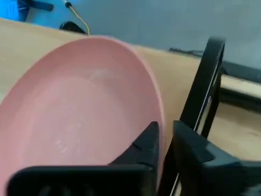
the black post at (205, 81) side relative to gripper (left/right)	right
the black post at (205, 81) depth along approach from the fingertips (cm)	1.9
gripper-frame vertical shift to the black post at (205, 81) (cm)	up by 2.4
